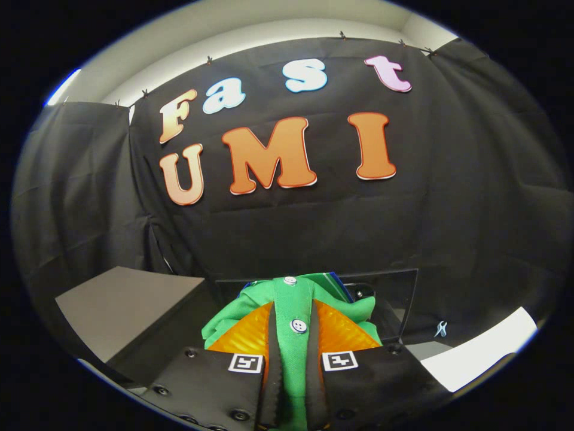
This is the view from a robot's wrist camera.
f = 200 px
The depth of the spot at <283, 117> is seventy-two centimetres.
As the crow flies, the spot at <369, 161> to the spot at <165, 327> is eighty-one centimetres.
A straight line from the spot at <320, 261> to the spot at <265, 263> would be twenty-six centimetres long.
The spot at <283, 117> and the spot at <229, 145> sit about twenty-seven centimetres from each other.
Along the camera's viewing axis, the spot at <229, 145> is eighty centimetres out.
